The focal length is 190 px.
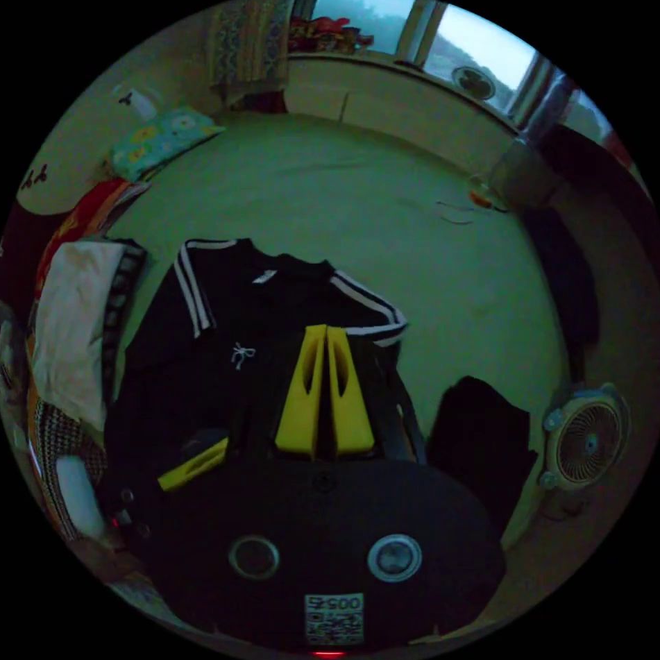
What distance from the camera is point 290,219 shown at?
0.41 m

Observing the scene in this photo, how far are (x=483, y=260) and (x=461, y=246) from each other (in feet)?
0.29

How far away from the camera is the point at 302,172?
49.1 centimetres

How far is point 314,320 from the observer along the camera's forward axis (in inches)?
12.34

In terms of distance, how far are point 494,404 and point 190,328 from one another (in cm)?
58.1

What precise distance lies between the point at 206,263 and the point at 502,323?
27.55 inches

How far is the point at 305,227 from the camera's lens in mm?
400

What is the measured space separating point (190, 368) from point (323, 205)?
0.47 meters

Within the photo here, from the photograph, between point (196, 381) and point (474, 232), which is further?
point (474, 232)

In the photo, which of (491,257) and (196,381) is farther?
(491,257)

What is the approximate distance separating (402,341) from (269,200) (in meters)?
0.46

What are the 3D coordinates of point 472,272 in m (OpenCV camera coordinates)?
(0.382, -0.158, 0.427)

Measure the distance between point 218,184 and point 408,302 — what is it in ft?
2.08

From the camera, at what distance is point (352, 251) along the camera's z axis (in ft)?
1.28

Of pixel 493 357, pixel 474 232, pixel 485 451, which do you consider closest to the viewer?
pixel 485 451

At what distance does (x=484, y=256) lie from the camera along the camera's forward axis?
18.28 inches

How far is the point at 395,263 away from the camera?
15.58 inches

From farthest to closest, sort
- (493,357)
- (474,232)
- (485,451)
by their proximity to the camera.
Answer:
(474,232) > (493,357) > (485,451)

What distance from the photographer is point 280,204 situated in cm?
42.1

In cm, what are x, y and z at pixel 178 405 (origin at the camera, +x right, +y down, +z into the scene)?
(-25.2, 12.3, 24.9)

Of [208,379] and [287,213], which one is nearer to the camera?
[208,379]

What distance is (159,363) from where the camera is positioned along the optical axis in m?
0.26

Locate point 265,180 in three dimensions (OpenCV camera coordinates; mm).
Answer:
(-191, -443, 457)
